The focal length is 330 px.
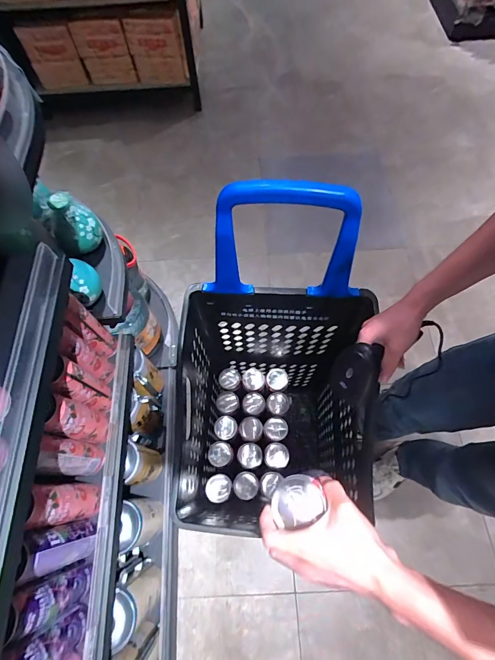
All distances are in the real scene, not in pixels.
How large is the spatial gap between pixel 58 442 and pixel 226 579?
75.4cm

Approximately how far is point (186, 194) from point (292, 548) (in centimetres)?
163.9

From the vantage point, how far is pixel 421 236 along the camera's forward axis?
5.113 feet

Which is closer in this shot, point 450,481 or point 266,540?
point 266,540

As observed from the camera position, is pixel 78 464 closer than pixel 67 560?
No

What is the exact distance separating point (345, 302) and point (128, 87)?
76.97 inches

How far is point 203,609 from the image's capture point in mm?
964

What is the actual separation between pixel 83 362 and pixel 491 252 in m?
0.700

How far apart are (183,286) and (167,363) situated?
0.479 meters

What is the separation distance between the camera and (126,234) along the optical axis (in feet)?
5.157

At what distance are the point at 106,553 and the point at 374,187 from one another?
174.5 cm

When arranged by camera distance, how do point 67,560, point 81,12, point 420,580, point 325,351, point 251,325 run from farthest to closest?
point 81,12, point 325,351, point 251,325, point 67,560, point 420,580

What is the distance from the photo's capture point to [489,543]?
1.012 m

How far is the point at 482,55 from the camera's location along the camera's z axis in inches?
79.14

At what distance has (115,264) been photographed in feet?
2.828

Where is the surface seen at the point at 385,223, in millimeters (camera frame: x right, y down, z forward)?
(658, -507, 1596)

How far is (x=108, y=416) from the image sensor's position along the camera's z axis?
2.450 feet

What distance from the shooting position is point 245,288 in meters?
0.674

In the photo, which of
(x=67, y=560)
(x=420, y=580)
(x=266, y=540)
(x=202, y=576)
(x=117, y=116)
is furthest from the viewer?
(x=117, y=116)

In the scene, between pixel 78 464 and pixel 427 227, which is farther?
pixel 427 227

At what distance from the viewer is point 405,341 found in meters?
0.448

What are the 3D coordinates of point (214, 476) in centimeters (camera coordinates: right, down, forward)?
(-8.4, 37.5, 85.2)

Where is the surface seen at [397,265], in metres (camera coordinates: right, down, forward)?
(0.666, -0.287, 1.479)
